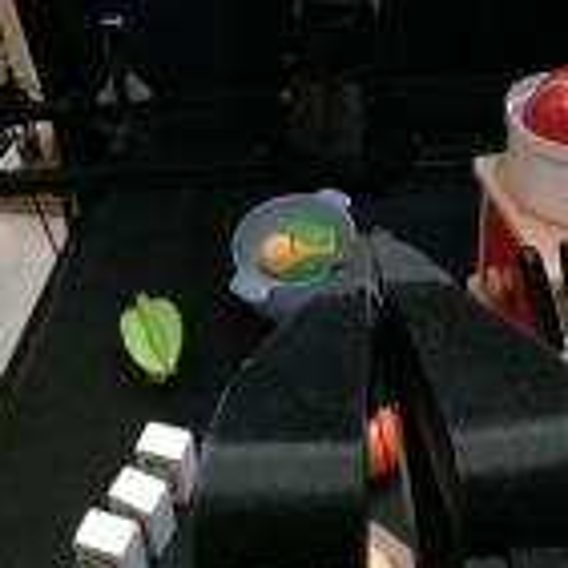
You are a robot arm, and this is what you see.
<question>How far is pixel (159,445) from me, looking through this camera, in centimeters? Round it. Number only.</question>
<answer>49</answer>
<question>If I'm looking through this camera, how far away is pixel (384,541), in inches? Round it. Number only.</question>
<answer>18</answer>
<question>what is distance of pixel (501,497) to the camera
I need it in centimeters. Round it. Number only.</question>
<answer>7</answer>
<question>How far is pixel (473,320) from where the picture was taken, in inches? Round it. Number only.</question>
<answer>4</answer>
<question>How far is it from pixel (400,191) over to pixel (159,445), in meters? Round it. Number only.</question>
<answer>0.42</answer>
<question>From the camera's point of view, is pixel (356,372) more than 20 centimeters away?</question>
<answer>no</answer>
